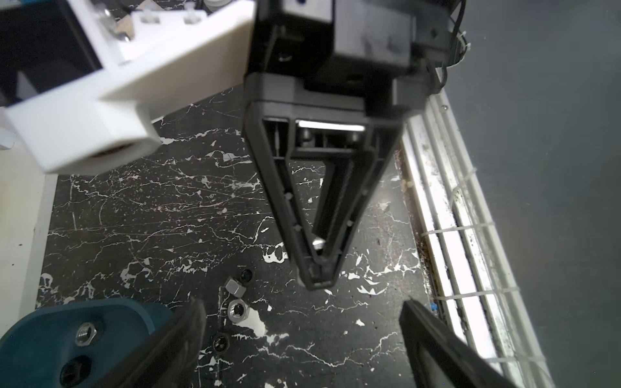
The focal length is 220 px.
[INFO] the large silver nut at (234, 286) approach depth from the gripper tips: 12 centimeters
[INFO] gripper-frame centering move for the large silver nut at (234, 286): 8 centimeters to the left, then 12 centimeters down
